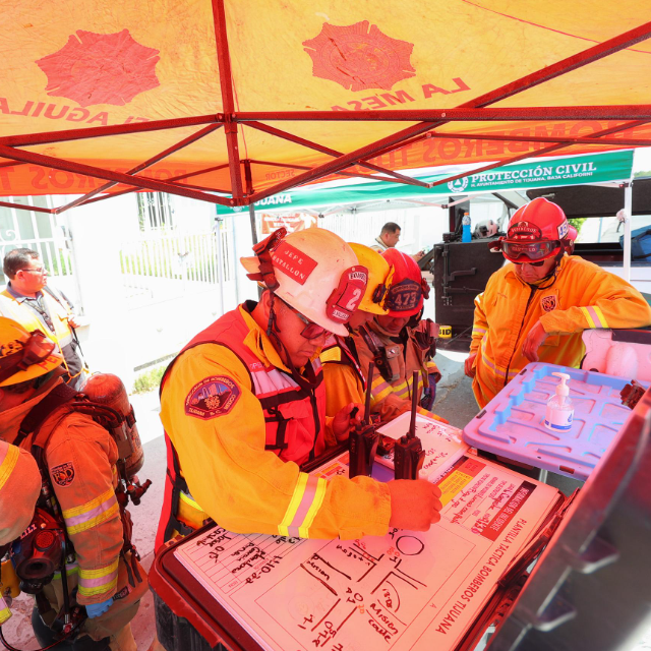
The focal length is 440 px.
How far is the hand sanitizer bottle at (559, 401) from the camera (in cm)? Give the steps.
Edge pixels: (566, 374), (556, 430)
True size: about 27.6 cm
Size in pixels = sqrt((566 - 556)^2 + (430 - 374)^2) = 57 px
Distance = focal length * true size / size in pixels = 440 * 27.6 / 57 = 213.1 cm
